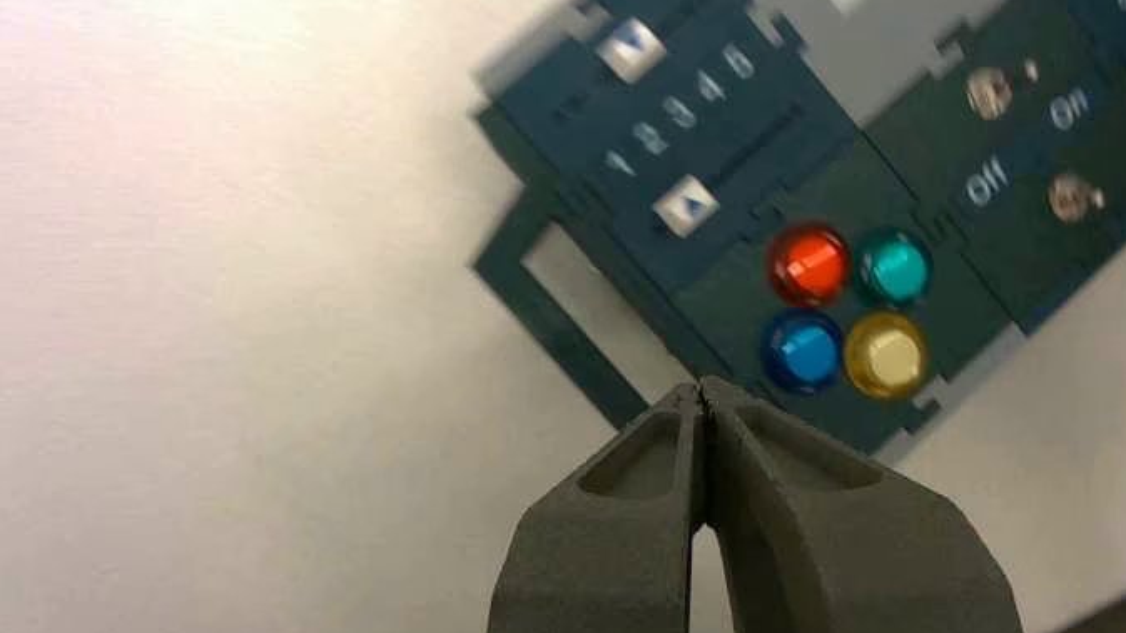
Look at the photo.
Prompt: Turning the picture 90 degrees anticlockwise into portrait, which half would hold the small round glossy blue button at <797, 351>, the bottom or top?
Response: top

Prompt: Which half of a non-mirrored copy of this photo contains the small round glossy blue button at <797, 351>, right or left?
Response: right

